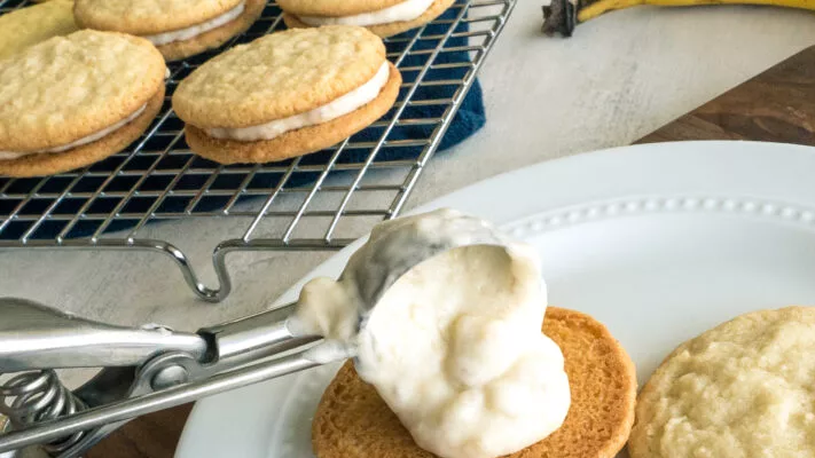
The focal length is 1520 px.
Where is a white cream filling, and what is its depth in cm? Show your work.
Pixel: (308, 116)
Opposite edges: (212, 135), (386, 81)
Apparent size = √((386 - 212)² + (135 - 81)²) = 182 px
Physical size ≈ 5.5 cm
Distance from the camera = focal length × physical size / apparent size = 1520 × 5.5 / 182 = 45.9 cm
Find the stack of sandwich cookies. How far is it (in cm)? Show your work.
Pixel: (287, 94)
Opposite edges: (183, 120), (394, 68)
Apparent size = √((394 - 183)² + (120 - 68)²) = 217 px
Physical size ≈ 6.5 cm
Distance from the camera = focal length × physical size / apparent size = 1520 × 6.5 / 217 = 45.5 cm
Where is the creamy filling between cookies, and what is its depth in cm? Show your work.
Pixel: (449, 339)
Opposite edges: (355, 252), (553, 431)
Apparent size = √((553 - 355)² + (431 - 252)²) = 267 px
Physical size ≈ 6.0 cm
Distance from the camera = focal length × physical size / apparent size = 1520 × 6.0 / 267 = 34.2 cm
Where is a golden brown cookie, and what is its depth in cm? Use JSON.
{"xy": [804, 434], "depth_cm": 34.9}
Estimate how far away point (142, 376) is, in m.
0.328
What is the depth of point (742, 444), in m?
0.349
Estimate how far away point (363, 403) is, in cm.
36.8
